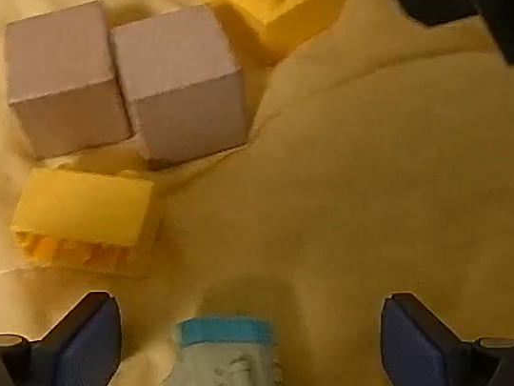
Scanning the photo from its right edge to its left, does the centre come after or before the flat yellow brick near (85, 215)?
=> Before.
If the photo were rotated 90 degrees counterclockwise, would the teal cap near (226, 331) appear above or below the flat yellow brick near (85, 215)?
=> Above.
